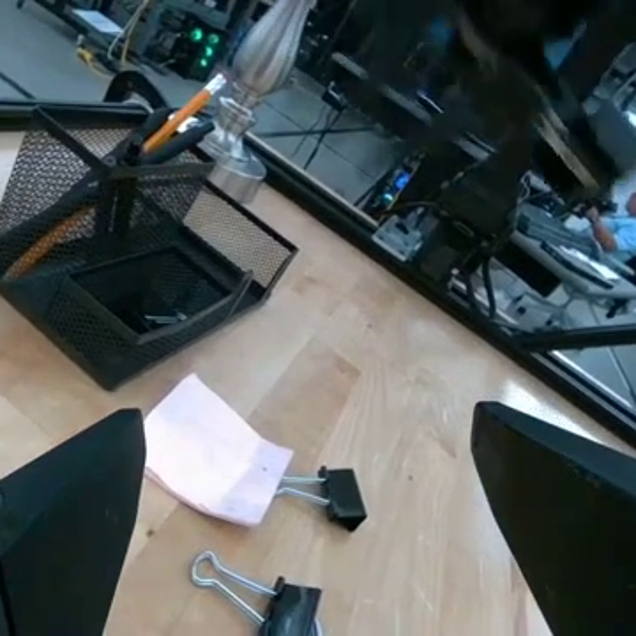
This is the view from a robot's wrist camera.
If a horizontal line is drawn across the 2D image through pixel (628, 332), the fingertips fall below it.
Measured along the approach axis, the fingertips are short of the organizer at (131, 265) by 24.0 centimeters.
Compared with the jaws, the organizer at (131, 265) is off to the left.
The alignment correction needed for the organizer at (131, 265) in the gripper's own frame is 8.3 centimeters left and 3.0 centimeters down.
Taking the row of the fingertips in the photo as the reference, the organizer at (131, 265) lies above it.
